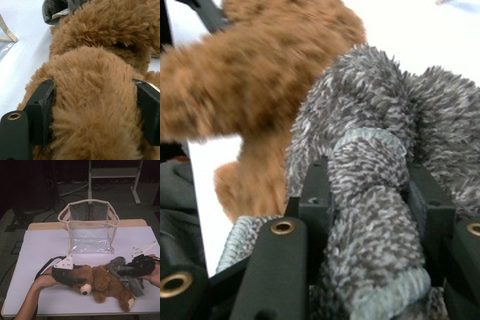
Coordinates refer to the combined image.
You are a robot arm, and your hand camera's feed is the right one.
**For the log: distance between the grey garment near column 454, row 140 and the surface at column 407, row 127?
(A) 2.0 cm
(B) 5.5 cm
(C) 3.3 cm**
(A)

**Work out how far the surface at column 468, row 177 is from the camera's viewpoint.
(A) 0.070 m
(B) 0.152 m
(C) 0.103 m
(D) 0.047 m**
(C)

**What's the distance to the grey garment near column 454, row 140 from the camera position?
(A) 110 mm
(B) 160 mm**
(A)

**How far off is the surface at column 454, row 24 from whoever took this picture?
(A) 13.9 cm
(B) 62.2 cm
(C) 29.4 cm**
(C)

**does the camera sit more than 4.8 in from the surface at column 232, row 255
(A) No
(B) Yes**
(A)

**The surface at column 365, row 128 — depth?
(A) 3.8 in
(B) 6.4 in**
(A)

